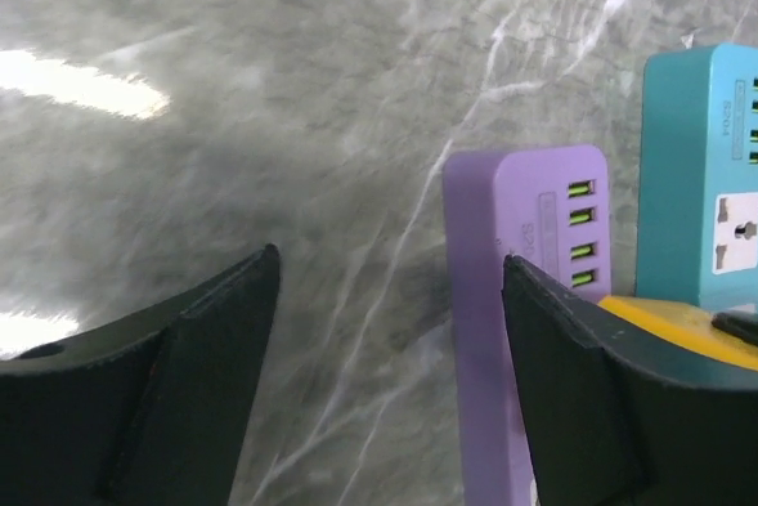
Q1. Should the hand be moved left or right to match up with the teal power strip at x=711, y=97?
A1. right

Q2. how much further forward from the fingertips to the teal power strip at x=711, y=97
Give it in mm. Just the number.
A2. 78

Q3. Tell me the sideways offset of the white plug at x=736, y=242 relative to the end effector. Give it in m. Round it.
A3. right by 0.15

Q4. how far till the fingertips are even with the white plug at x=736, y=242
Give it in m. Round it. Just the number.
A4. 0.04

